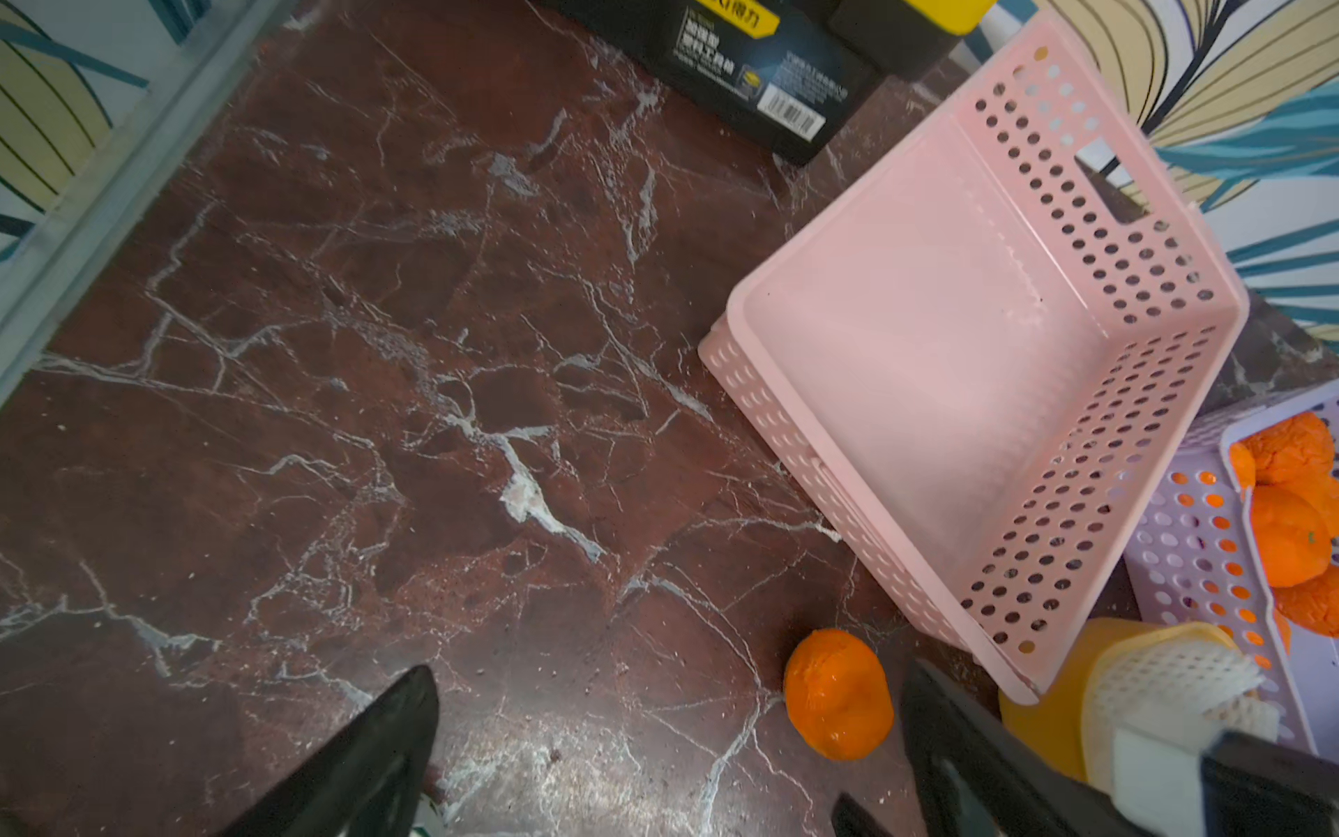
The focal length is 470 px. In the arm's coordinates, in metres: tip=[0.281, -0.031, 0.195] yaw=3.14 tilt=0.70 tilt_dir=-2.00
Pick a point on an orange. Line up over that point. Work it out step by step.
Orange: pixel (839, 702)
Spot straight below the gripper: (563, 564)
Error right in the image ~ 0.145 m
Error up in the image ~ -0.070 m
Image right, in the arm's axes = (cos(yaw), sin(yaw)) = (cos(3.14), sin(3.14)) = (-1.000, 0.002)
Image up, in the arm's axes = (-sin(yaw), cos(yaw)) = (-0.002, -1.000)
Move = error right * image right + error up * image up = 0.145 * (-1.000, 0.002) + (-0.070) * (-0.002, -1.000) = (-0.145, 0.070) m
New position = tip + move = (0.281, -0.031) + (-0.145, 0.070) = (0.136, 0.039) m
Distance to move = sqrt((-0.145)**2 + 0.070**2) = 0.161 m
Already lined up (within 0.02 m)? 0.161 >= 0.02, so no
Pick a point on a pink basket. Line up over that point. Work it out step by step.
Pink basket: pixel (969, 356)
Spot straight below the gripper: (563, 564)
Error right in the image ~ 0.304 m
Error up in the image ~ 0.134 m
Image right, in the arm's axes = (cos(yaw), sin(yaw)) = (cos(3.14), sin(3.14)) = (-1.000, 0.002)
Image up, in the arm's axes = (-sin(yaw), cos(yaw)) = (-0.002, -1.000)
Move = error right * image right + error up * image up = 0.304 * (-1.000, 0.002) + 0.134 * (-0.002, -1.000) = (-0.304, -0.133) m
New position = tip + move = (0.281, -0.031) + (-0.304, -0.133) = (-0.023, -0.164) m
Distance to move = sqrt((-0.304)**2 + (-0.133)**2) = 0.332 m
Already lined up (within 0.02 m)? 0.332 >= 0.02, so no
